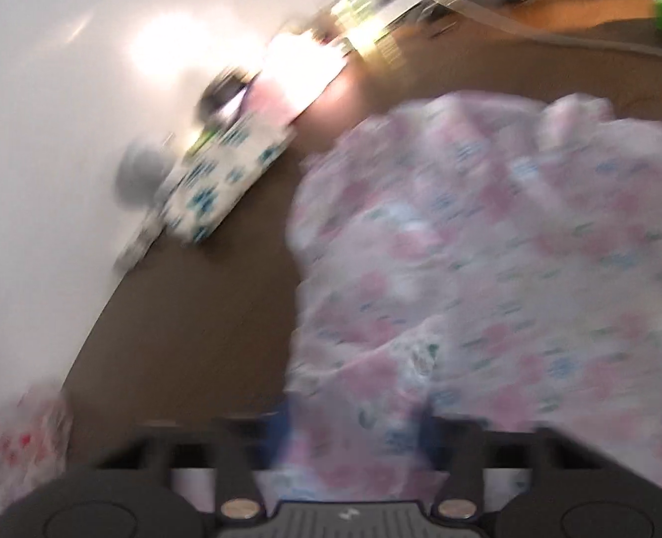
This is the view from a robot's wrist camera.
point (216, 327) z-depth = 12.1 inches
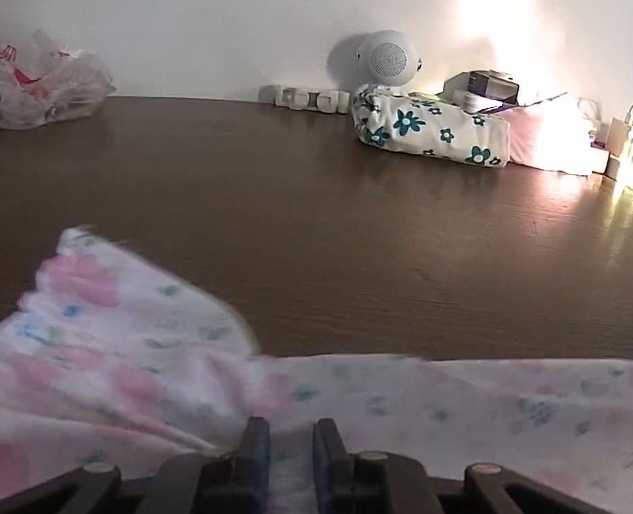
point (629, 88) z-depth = 28.6 inches
